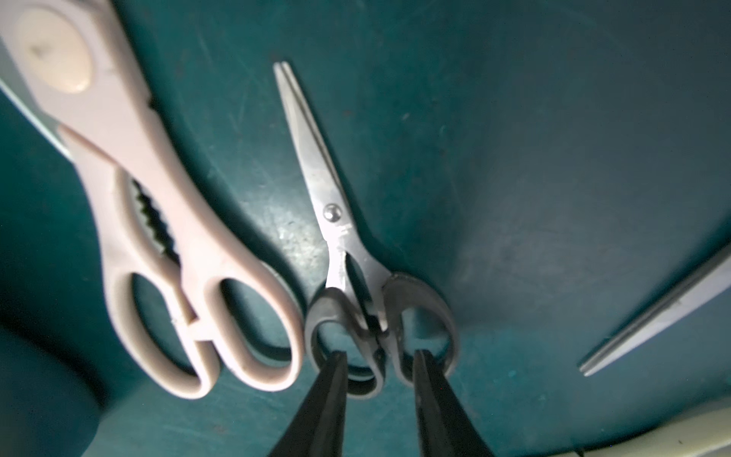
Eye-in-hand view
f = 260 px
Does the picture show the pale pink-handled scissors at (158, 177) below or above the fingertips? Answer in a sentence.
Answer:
The pale pink-handled scissors at (158, 177) appears above the fingertips in the picture.
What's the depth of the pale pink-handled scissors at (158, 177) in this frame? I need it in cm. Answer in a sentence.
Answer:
In this image, the depth of the pale pink-handled scissors at (158, 177) is roughly 7.5 centimetres.
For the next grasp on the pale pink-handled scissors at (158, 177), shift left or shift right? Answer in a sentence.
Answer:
The lateral correction needed for the pale pink-handled scissors at (158, 177) is to the left.
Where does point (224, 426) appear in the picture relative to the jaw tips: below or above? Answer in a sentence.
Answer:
In the picture, point (224, 426) is below the jaw tips.
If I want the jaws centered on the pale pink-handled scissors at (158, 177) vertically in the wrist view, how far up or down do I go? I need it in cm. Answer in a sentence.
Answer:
In the end effector frame, the vertical misalignment between the approach axis and the pale pink-handled scissors at (158, 177) is 6.6 centimetres up.
